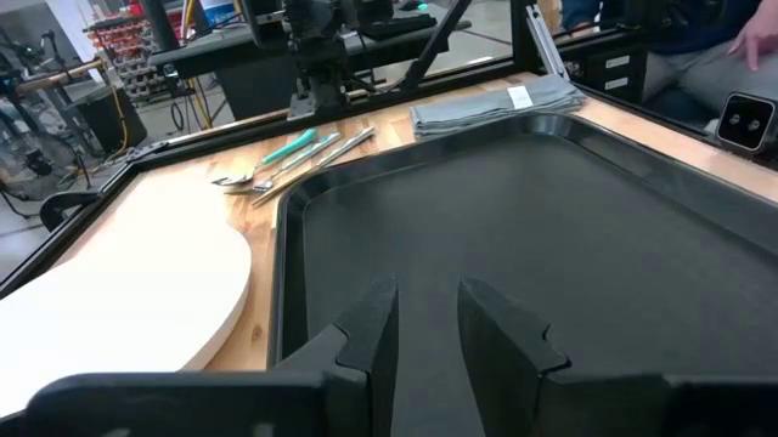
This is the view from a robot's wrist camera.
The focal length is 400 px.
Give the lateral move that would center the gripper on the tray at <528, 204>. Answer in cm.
Right: 12.5 centimetres.
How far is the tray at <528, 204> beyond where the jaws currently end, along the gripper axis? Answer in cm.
Around 28.1 centimetres.
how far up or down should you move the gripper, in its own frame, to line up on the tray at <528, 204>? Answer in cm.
Down: 6.2 centimetres.
